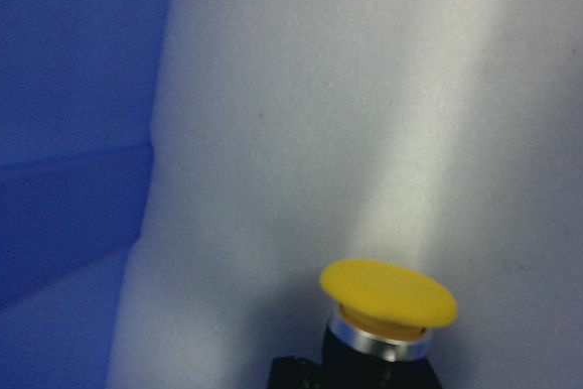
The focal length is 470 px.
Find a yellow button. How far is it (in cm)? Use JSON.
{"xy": [392, 301], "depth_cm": 14.3}
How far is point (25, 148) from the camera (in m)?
0.11
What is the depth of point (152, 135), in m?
0.16
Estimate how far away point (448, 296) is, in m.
0.16
